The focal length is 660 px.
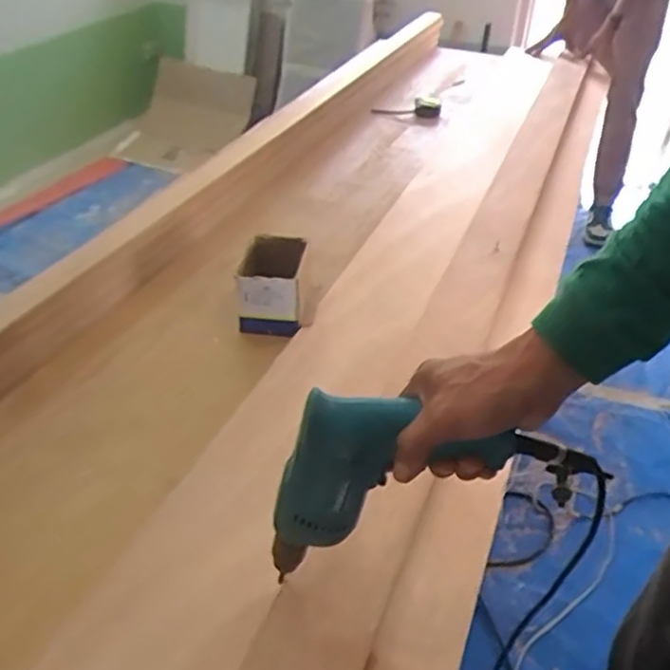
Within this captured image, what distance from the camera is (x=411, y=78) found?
208.1cm

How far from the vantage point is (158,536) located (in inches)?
27.50

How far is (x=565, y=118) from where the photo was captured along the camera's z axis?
1754mm

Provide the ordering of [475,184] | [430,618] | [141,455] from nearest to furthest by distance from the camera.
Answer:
[430,618] < [141,455] < [475,184]

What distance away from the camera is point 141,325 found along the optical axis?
104.9cm

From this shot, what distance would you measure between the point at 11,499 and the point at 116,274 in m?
0.409

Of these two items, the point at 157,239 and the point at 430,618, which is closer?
the point at 430,618

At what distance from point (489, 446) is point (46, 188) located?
2.600m

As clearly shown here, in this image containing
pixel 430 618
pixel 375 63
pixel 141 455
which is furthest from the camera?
pixel 375 63

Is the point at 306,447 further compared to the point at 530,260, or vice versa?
the point at 530,260

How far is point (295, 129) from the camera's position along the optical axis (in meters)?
1.539

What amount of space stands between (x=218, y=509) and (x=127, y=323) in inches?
17.52

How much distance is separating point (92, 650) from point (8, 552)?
16.7 centimetres

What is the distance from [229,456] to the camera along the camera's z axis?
0.793m

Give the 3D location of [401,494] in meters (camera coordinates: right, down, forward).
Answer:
(0.073, 0.174, 0.714)

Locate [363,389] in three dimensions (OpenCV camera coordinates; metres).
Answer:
(0.040, 0.075, 0.898)

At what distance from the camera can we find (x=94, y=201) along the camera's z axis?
261.2cm

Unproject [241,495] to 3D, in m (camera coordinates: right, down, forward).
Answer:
(-0.107, 0.184, 0.751)

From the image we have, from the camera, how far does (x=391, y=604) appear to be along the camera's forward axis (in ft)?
2.120

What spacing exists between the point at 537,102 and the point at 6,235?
189.0 centimetres

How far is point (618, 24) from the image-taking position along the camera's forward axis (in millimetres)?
2128

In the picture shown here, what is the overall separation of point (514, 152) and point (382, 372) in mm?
882

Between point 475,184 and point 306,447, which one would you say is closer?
point 306,447
